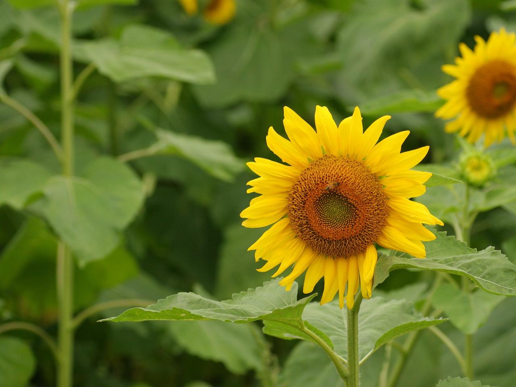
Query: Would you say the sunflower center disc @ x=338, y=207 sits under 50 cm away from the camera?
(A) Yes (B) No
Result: B
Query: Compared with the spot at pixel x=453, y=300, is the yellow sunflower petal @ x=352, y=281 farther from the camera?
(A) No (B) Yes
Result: A
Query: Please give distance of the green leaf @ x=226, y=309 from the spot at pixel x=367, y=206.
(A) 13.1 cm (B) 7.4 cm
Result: A
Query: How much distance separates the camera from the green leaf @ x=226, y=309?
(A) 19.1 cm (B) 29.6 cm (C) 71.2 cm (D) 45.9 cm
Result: C
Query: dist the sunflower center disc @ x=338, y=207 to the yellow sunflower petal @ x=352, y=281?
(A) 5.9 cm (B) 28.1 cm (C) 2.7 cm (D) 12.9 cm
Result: A
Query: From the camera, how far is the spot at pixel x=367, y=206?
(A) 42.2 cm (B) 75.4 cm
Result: B
